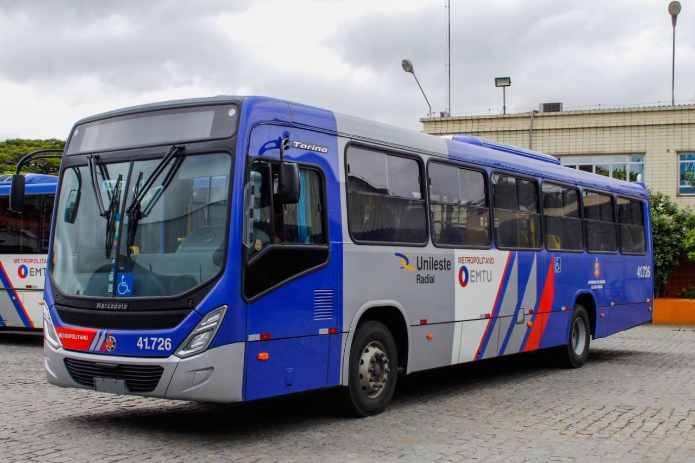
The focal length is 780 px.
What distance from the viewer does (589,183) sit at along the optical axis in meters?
13.6

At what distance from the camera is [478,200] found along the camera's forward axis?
34.5 ft

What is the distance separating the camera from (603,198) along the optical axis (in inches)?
555

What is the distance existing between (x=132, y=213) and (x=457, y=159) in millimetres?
4683

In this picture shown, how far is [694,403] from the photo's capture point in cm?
953

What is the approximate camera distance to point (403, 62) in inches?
959

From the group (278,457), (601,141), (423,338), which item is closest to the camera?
(278,457)

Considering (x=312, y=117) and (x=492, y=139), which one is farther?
(x=492, y=139)

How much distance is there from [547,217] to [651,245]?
4.95 m

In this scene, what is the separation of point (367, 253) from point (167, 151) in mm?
2387

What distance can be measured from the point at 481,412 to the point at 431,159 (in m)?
3.10

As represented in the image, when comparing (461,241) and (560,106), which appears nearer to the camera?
(461,241)

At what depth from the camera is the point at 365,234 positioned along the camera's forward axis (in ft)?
27.4

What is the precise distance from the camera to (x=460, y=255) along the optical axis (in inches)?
391

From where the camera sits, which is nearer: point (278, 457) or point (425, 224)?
point (278, 457)

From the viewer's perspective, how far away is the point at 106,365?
22.5ft

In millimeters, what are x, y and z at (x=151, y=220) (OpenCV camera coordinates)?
(-1766, -98, 7023)

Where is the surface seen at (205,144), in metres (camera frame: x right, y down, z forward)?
(-1.28, -0.79, 7.05)

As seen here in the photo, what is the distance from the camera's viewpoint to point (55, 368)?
7316 millimetres

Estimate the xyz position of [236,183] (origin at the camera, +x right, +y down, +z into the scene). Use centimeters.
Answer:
(-97, -42, 684)

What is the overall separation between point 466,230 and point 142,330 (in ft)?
15.8

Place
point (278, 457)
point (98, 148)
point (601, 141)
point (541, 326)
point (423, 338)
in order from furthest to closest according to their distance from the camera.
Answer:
point (601, 141)
point (541, 326)
point (423, 338)
point (98, 148)
point (278, 457)

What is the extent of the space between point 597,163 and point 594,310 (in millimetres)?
20029
